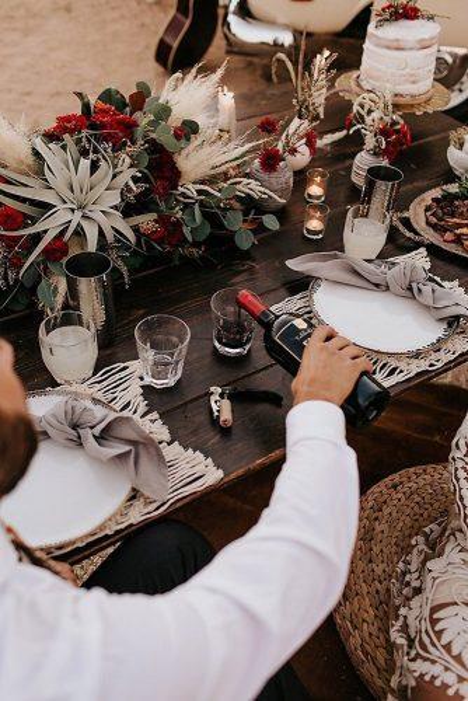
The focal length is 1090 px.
Q1. Please report how much more distance separates the camera from the white plate @ x=379, y=318 than from the gray linen napkin @ x=108, y=442. [meters] Tell me briefly.
A1. About 0.28m.

Q2. distance from camera to the cake stand? [meters] Tell me briefly.
A2. Roughly 2.54m.

Q3. Verify: pixel x=373, y=557 has smaller depth from the camera than pixel x=60, y=436.
A3. no

Q4. Hey, which is nearer the camera, the macrame placemat @ x=175, y=454 or pixel x=381, y=546? Tell me briefly.
A4. Looks like the macrame placemat @ x=175, y=454.

Q5. The white plate @ x=379, y=318 and the gray linen napkin @ x=108, y=442: distance? [meters] Tell me briefly.
A5. About 0.56m.

Q6. Give the depth of the wine bottle relative to the camera. [meters] Tell me briefly.
A6. Estimated at 1.73m.

